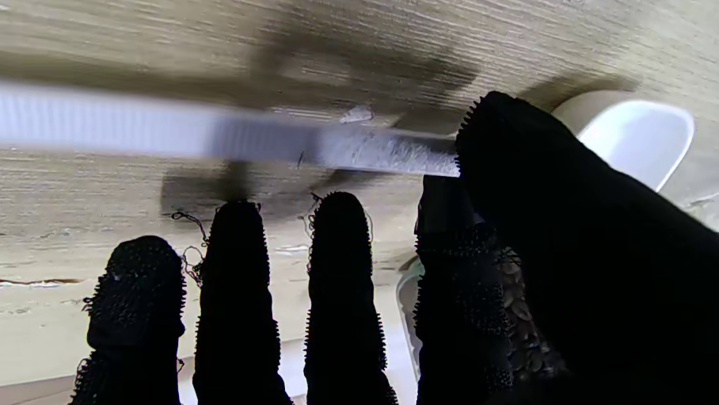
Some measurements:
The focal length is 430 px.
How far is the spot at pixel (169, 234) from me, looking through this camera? 0.154 m
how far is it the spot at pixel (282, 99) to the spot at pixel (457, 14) 0.041 m
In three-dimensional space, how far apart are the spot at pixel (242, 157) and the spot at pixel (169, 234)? 0.062 m
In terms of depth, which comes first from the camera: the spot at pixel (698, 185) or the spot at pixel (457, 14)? the spot at pixel (457, 14)
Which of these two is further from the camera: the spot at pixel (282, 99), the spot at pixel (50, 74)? the spot at pixel (282, 99)
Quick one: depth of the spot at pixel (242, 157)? 0.111 m
